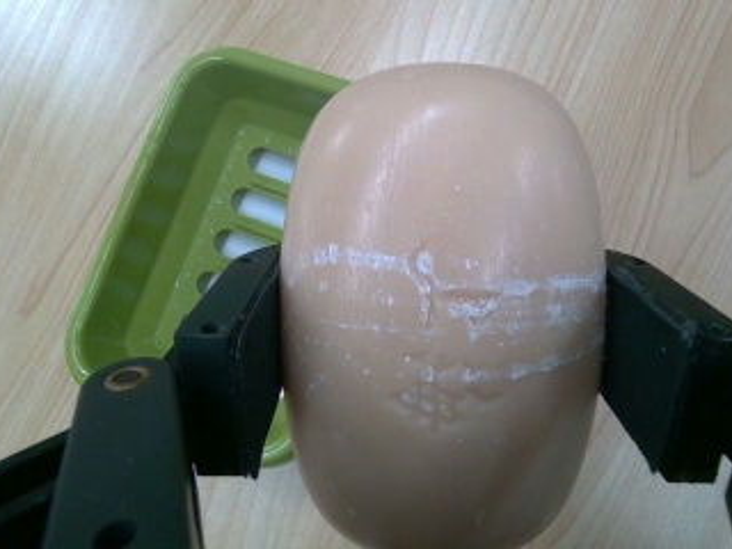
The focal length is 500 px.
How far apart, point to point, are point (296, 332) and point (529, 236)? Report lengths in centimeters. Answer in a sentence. Between point (296, 332) and point (529, 236), the distance is 3.9 centimeters.
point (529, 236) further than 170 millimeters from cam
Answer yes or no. no
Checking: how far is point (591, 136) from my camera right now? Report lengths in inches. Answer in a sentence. Point (591, 136) appears at a camera distance of 7.3 inches.
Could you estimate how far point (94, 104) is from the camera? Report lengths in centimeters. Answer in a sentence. Point (94, 104) is at a depth of 22.3 centimeters.
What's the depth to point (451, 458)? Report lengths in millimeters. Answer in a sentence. From where the picture was taken, point (451, 458) is about 73 millimeters away.
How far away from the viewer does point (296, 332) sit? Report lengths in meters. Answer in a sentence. Measured from the camera, point (296, 332) is 0.081 meters away.
